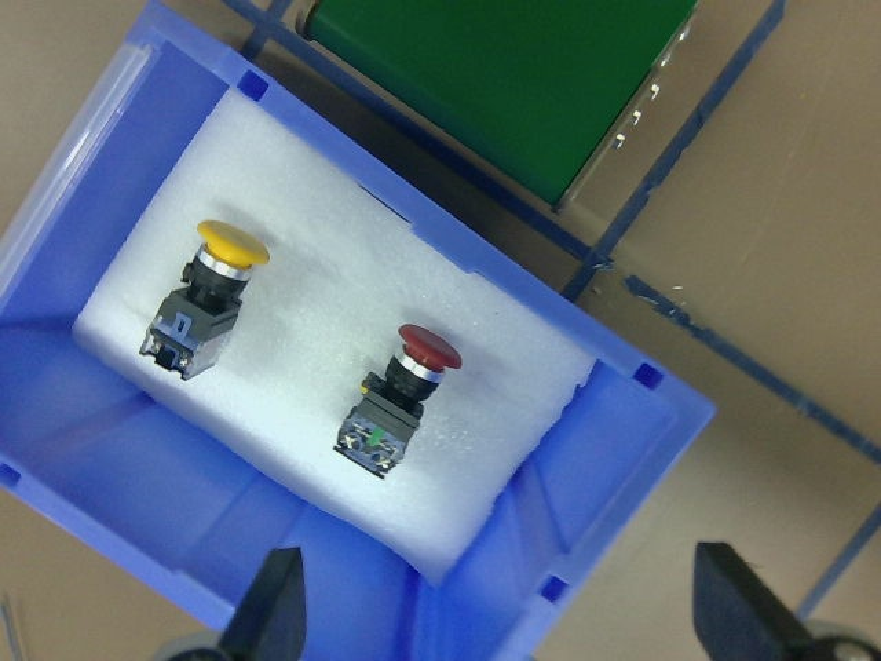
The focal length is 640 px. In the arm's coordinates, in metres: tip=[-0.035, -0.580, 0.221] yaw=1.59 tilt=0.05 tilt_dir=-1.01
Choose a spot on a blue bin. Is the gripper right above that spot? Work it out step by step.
Blue bin: pixel (99, 457)
Where the gripper would land: (481, 388)
Gap right in the image ≈ -0.185 m
Gap up in the image ≈ -0.021 m
Image right, in the arm's axes = (cos(yaw), sin(yaw)) = (cos(1.59), sin(1.59)) = (-0.019, 1.000)
Image up, in the arm's axes = (-sin(yaw), cos(yaw)) = (-1.000, -0.019)
Move = gap right × image right + gap up × image up = -0.185 × (-0.019, 1.000) + (-0.021) × (-1.000, -0.019) = (0.025, -0.185) m
Goal = tip + move = (-0.035, -0.580) + (0.025, -0.185) = (-0.010, -0.765) m
Length of the move = √(0.025² + (-0.185)²) = 0.187 m
Lined up (within 0.02 m)? 0.187 ≥ 0.02, so no
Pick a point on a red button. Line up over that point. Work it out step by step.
Red button: pixel (427, 347)
Where the gripper would land: (481, 388)
Gap right in the image ≈ -0.028 m
Gap up in the image ≈ 0.027 m
Image right, in the arm's axes = (cos(yaw), sin(yaw)) = (cos(1.59), sin(1.59)) = (-0.019, 1.000)
Image up, in the arm's axes = (-sin(yaw), cos(yaw)) = (-1.000, -0.019)
Move = gap right × image right + gap up × image up = -0.028 × (-0.019, 1.000) + 0.027 × (-1.000, -0.019) = (-0.026, -0.029) m
Goal = tip + move = (-0.035, -0.580) + (-0.026, -0.029) = (-0.061, -0.609) m
Length of the move = √((-0.026)² + (-0.029)²) = 0.039 m
Lined up to begin with (within 0.02 m)? 0.039 ≥ 0.02, so no
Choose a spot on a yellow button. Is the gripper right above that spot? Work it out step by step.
Yellow button: pixel (234, 247)
Where the gripper would land: (481, 388)
Gap right in the image ≈ -0.124 m
Gap up in the image ≈ 0.080 m
Image right, in the arm's axes = (cos(yaw), sin(yaw)) = (cos(1.59), sin(1.59)) = (-0.019, 1.000)
Image up, in the arm's axes = (-sin(yaw), cos(yaw)) = (-1.000, -0.019)
Move = gap right × image right + gap up × image up = -0.124 × (-0.019, 1.000) + 0.080 × (-1.000, -0.019) = (-0.078, -0.126) m
Goal = tip + move = (-0.035, -0.580) + (-0.078, -0.126) = (-0.113, -0.706) m
Length of the move = √((-0.078)² + (-0.126)²) = 0.148 m
Lined up (within 0.02 m)? 0.148 ≥ 0.02, so no
